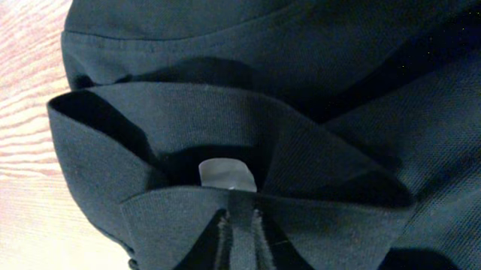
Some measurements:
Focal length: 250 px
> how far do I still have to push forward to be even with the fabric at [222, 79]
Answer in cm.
5.2 cm.
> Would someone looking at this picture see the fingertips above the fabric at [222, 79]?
No.
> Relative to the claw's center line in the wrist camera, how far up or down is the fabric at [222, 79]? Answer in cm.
Move 4.3 cm up.
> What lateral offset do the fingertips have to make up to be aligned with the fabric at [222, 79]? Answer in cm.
Something like 0.9 cm left.
